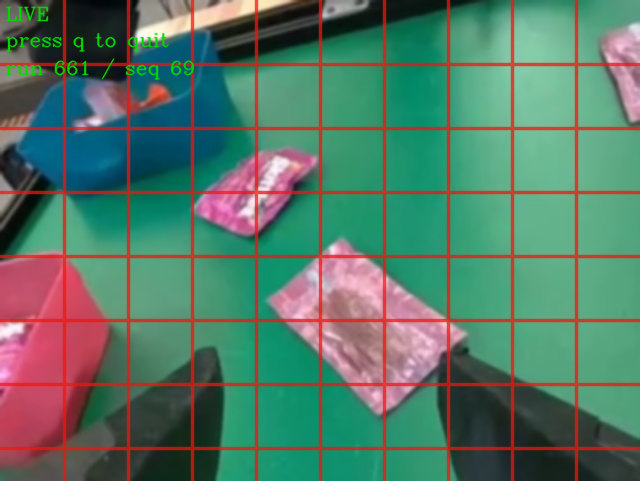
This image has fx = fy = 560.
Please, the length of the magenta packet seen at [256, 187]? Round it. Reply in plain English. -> I'd say 0.09 m.
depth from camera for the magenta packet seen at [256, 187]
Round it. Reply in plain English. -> About 0.43 m from the camera.
